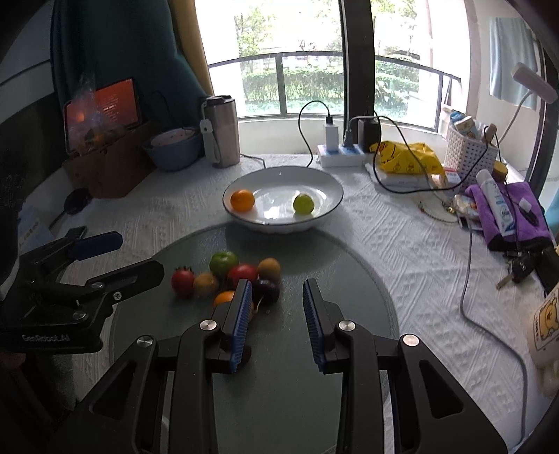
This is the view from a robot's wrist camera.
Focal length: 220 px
The power strip @ <342, 155> sits 0.415 metres from the camera.
Of the pair point <203, 75> and point <290, 115>, the one farther out is point <290, 115>.
Of the two, the blue bowl @ <175, 150> and point <361, 254>, the farther is the blue bowl @ <175, 150>.
The steel flask @ <222, 131> sits 0.415 metres from the camera.
Of point <431, 193> and point <231, 67>, the more remote from the camera is point <231, 67>.
